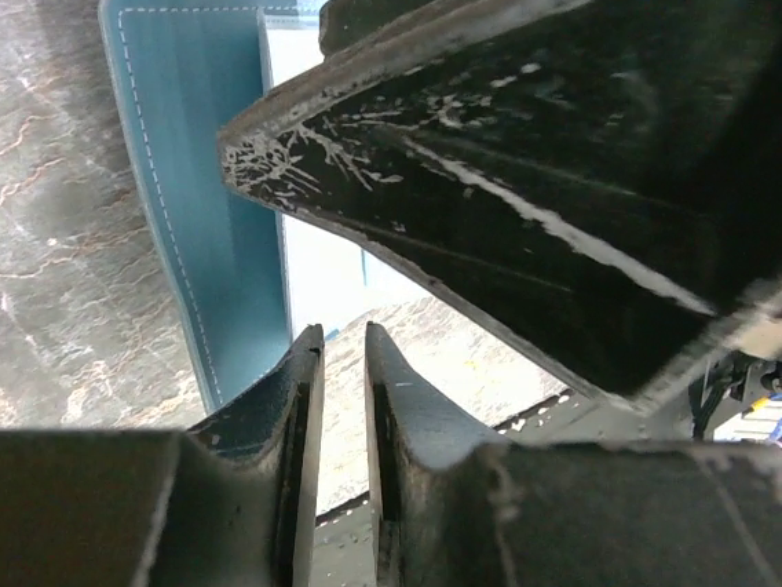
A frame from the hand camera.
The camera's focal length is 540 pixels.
Are my finger tips less than 130 mm off from the blue card holder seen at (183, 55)? (Y/N)
Answer: Y
